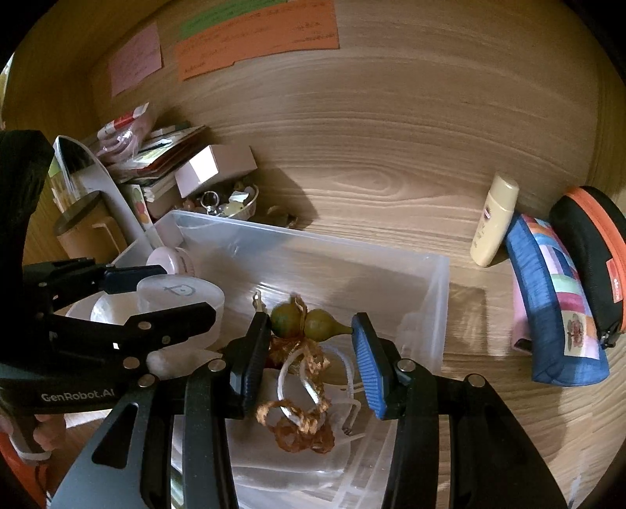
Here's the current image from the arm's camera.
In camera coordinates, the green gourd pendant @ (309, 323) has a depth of 0.12 m.
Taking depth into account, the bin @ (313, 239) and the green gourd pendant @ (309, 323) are 0.06 m apart.
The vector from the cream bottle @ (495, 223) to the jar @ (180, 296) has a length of 0.28 m.
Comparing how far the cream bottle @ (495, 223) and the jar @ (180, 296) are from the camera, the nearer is the jar.
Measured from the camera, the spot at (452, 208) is 0.24 m away.
